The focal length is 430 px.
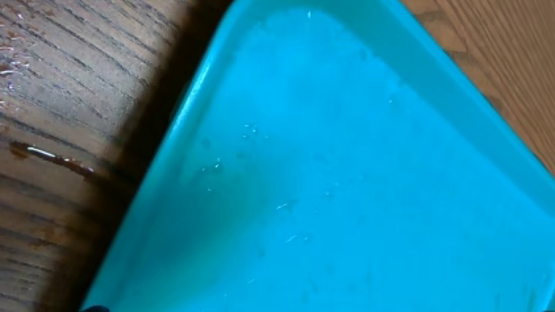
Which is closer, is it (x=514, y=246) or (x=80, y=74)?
(x=80, y=74)

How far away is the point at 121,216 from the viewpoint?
0.136 metres

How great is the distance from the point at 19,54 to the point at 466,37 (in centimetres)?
19.3

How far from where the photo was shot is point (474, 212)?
0.249 m

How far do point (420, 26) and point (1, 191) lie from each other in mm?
150

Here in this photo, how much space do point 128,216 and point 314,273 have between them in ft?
0.299

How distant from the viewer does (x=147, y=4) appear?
129 mm

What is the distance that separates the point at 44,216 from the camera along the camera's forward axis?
125mm

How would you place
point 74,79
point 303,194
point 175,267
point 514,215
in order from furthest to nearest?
point 514,215 > point 303,194 > point 175,267 > point 74,79

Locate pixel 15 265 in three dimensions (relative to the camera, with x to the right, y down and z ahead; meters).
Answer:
(-0.072, 0.030, 0.123)

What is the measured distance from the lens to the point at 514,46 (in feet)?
0.796

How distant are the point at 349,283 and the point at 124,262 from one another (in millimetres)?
106

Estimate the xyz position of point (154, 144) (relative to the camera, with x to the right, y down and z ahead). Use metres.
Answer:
(-0.038, -0.003, 0.138)

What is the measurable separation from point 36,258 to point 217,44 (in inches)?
3.10

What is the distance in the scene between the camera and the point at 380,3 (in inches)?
6.03

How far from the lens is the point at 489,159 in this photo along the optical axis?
9.67 inches

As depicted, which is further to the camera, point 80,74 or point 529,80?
point 529,80

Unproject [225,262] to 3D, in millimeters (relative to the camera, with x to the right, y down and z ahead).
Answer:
(-18, 39, 156)

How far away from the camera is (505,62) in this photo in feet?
0.787

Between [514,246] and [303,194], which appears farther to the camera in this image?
[514,246]

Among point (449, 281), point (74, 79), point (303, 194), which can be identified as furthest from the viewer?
point (449, 281)

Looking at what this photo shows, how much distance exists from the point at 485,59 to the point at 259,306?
0.580 ft

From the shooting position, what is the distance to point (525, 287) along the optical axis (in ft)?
1.046
